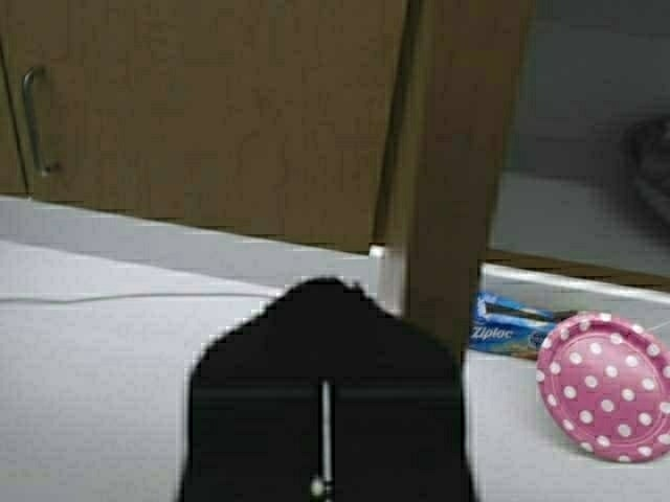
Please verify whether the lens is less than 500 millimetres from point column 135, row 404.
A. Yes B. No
B. No
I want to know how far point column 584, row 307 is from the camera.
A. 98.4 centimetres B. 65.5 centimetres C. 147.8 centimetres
A. 98.4 centimetres
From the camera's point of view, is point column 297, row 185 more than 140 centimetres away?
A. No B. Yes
A. No
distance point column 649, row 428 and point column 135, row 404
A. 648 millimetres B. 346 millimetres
A. 648 millimetres
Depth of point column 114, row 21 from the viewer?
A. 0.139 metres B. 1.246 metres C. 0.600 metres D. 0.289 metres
C. 0.600 metres
